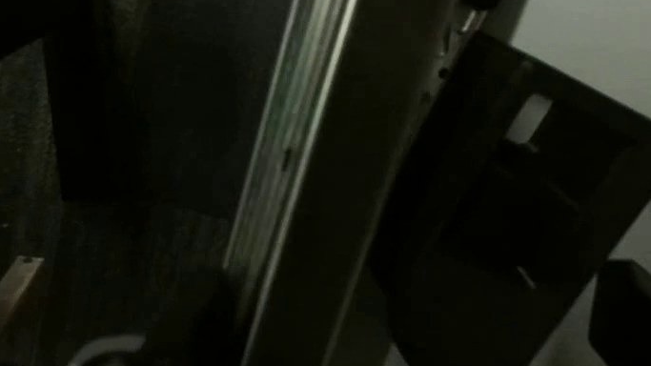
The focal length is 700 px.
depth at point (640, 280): 6in.
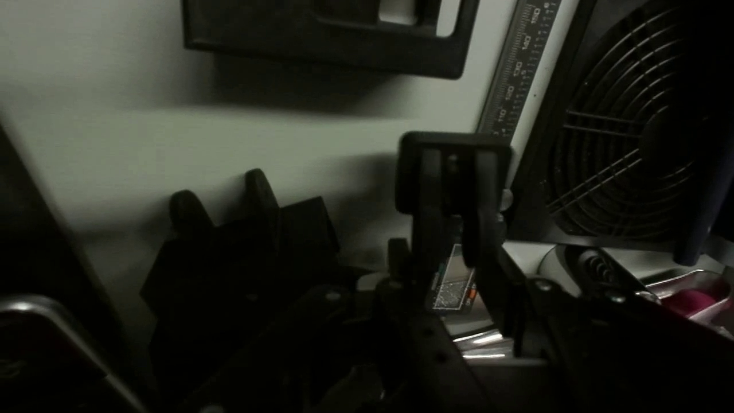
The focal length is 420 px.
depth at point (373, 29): 5in.
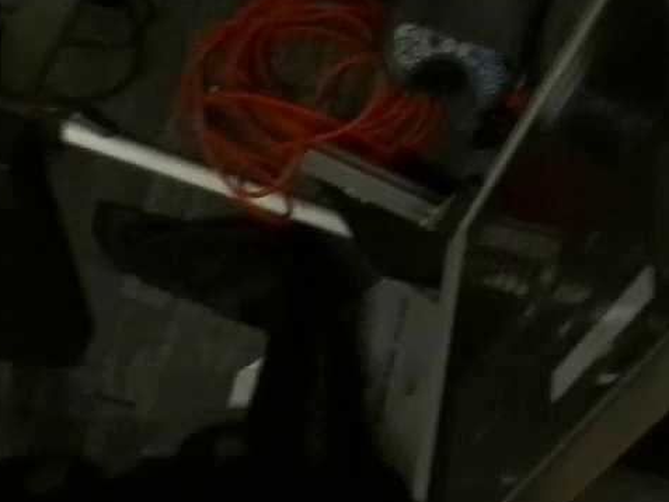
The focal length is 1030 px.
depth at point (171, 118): 59in.
